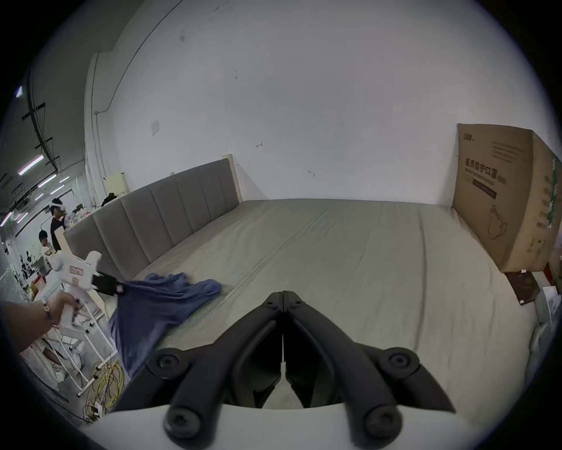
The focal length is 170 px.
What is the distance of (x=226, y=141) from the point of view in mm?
1111

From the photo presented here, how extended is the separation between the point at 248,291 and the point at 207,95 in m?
1.41

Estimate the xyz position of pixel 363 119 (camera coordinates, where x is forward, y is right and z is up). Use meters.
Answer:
(0.699, 0.439, 0.563)

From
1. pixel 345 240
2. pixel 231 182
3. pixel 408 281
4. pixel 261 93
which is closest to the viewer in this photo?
pixel 408 281

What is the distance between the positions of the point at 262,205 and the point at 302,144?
0.47 meters

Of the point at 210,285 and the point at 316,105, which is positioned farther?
the point at 316,105

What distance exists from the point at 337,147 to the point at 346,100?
283mm

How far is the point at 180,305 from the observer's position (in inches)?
15.49

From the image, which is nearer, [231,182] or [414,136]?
[414,136]

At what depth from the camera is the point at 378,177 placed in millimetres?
814

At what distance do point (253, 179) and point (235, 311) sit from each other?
976mm

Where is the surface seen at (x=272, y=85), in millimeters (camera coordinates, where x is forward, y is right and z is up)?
(788, -50, 857)

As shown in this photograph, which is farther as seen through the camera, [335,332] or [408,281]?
[408,281]

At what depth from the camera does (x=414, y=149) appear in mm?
645

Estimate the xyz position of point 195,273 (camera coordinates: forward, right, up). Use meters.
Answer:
(0.553, -0.319, -0.179)

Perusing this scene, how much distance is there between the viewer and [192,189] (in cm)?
87.1

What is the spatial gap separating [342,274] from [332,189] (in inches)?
25.85

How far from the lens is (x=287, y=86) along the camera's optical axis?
29.97 inches

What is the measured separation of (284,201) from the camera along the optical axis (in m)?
1.09

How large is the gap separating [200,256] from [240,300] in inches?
13.43

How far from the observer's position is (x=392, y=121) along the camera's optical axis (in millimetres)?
631

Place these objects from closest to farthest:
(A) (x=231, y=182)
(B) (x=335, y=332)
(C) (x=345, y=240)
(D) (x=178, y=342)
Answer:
(B) (x=335, y=332) < (D) (x=178, y=342) < (C) (x=345, y=240) < (A) (x=231, y=182)

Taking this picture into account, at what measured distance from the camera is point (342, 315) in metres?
0.32
